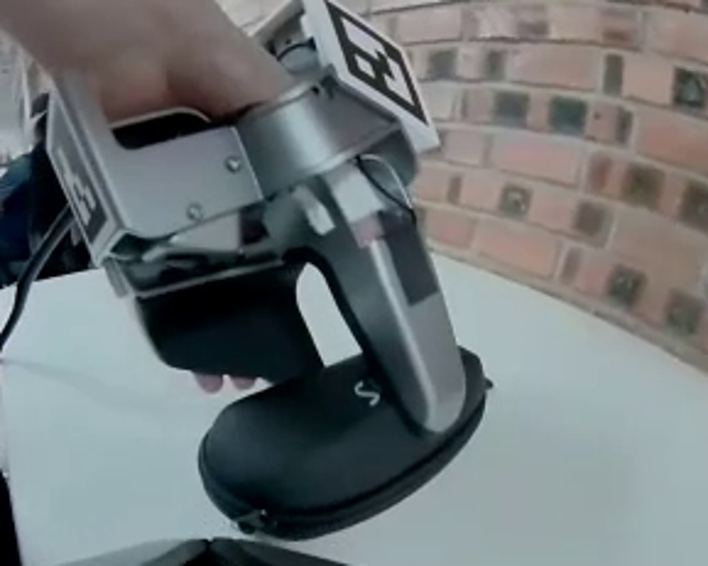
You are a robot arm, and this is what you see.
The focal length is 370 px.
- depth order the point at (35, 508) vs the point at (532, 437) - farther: The point at (532, 437).
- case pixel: (341, 437)
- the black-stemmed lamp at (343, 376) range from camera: Not found.
